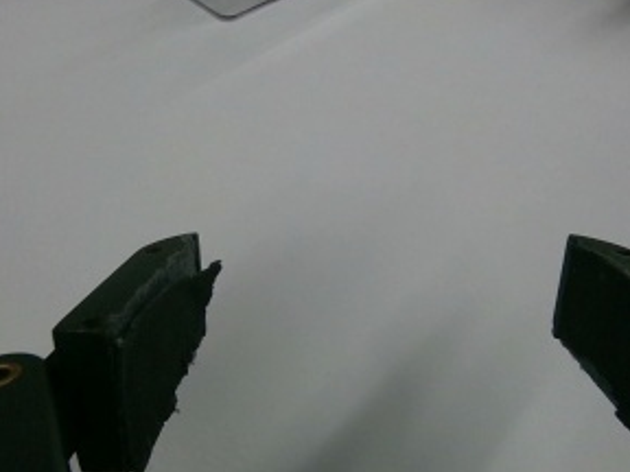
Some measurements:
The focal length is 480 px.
(1) how about the point at (x=226, y=466), is it farther than 300 mm from the camera
Solution: No
(2) Which is nearer to the camera, would you say: the point at (x=147, y=291) or the point at (x=283, y=250)?
Solution: The point at (x=147, y=291)
(3) Estimate depth: the point at (x=534, y=215).
Solution: About 205 mm
(4) What distance is the point at (x=103, y=60) from the camera at?
Solution: About 264 mm
(5) Depth reading at the point at (x=287, y=328)?
Solution: About 173 mm
(6) What depth would a depth sensor at the camera report for the point at (x=51, y=22)?
Solution: About 283 mm
